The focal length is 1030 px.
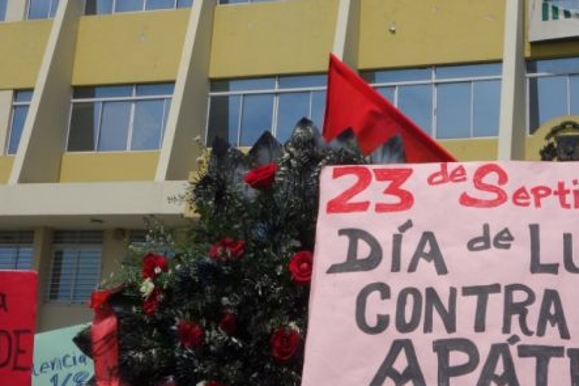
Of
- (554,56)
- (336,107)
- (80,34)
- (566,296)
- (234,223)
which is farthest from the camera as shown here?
(80,34)

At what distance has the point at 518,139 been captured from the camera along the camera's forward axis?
19.2 meters

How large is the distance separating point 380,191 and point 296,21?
1952 cm

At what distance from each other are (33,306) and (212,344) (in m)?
0.64

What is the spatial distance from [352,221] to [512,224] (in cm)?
42

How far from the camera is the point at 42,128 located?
22.8 meters

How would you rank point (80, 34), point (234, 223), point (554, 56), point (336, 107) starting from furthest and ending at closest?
point (80, 34) → point (554, 56) → point (336, 107) → point (234, 223)

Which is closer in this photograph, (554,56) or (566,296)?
(566,296)

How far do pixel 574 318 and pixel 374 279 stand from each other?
505 mm

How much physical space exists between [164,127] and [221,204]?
19.2m

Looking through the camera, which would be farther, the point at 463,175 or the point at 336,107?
the point at 336,107

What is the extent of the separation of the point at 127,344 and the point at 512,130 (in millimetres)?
16302

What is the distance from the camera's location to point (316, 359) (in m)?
2.61

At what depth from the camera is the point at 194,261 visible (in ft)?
11.5

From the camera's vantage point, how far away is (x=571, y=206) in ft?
8.65

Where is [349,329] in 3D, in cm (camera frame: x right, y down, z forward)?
(15, 34, 264)

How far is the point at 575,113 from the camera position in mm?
19585

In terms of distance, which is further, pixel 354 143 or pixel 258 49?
pixel 258 49

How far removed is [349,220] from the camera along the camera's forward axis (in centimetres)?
276

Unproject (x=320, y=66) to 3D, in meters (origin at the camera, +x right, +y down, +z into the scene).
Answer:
(0.66, -2.67, 21.49)

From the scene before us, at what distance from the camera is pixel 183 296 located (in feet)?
11.5

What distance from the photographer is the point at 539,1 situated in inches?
784

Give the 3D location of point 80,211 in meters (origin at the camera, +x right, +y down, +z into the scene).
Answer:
(-4.20, 0.35, 20.84)
